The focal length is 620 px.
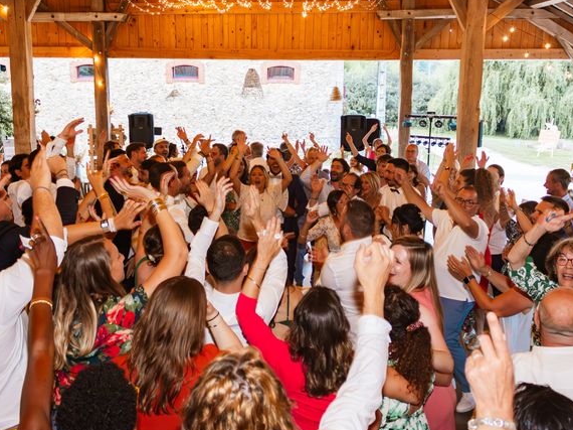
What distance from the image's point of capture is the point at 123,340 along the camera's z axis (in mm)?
2131

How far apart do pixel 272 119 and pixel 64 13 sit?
7.43 meters

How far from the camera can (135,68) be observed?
16962 mm

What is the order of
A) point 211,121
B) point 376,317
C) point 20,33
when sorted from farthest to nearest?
point 211,121 → point 20,33 → point 376,317

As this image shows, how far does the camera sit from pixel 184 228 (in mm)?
3757

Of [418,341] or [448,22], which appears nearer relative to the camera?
[418,341]

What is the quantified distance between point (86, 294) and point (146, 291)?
25 cm

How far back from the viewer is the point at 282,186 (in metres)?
5.95

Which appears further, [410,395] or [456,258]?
[456,258]

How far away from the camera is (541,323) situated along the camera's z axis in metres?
2.29

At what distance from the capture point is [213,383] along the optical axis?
1.24m

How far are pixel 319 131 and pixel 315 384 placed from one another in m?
16.1

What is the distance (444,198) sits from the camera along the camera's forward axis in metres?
3.79

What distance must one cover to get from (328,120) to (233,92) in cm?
279

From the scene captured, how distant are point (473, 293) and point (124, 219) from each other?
6.05ft

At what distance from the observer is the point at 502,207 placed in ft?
16.0

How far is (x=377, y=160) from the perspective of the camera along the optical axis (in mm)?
6219

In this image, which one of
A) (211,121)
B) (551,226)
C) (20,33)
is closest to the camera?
(551,226)

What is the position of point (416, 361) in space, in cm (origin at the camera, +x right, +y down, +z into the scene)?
(43, 49, 207)

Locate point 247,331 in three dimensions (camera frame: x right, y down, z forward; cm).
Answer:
(-13, 39, 208)

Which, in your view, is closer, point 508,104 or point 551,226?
point 551,226

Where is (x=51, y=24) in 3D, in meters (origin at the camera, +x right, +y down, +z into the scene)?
(-4.55, -3.68, 11.90)

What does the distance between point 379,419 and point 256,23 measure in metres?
10.3
